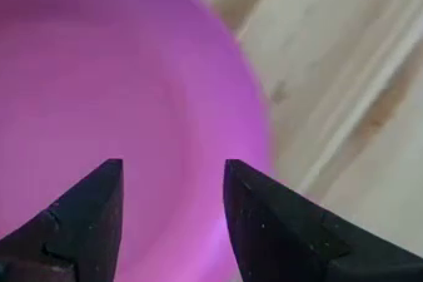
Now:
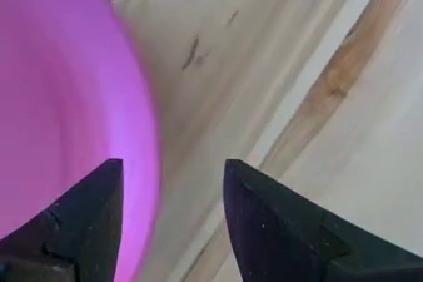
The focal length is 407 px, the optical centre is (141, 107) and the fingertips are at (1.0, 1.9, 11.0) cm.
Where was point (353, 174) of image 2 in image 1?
[379, 187]
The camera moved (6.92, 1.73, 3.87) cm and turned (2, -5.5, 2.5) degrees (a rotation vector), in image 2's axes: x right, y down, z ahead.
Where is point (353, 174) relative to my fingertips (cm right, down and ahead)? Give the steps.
In image 1: (379, 187)
Lens distortion: small
With the camera's turn undone = (379, 187) rotated by (-2, 5.5, -2.5) degrees = (441, 195)
Parallax in x = 441 − 353 = 88 px
Pixels from centre = 441 − 141 = 300 px
Depth = (focal length × move right − pixels from centre × move ahead) ÷ parallax = (407 × 6.92 − 300 × 3.87) ÷ 88 = (2816.44 − 1161) ÷ 88 = 1655.44 ÷ 88 = 18.8 cm
Right of the camera = (x − centre x) × depth ÷ focal length = (353 − 141) × 18.8 ÷ 407 = 9.8 cm
Down from the camera = (y − centre y) × depth ÷ focal length = (174 − 107) × 18.8 ÷ 407 = 3.1 cm
From the fingertips = (right, down, depth) − fingertips = (9.8, 3.1, 18.8) − (1.0, 1.9, 11.0) = (8.8, 1.2, 7.8) cm
Between the fingers? no
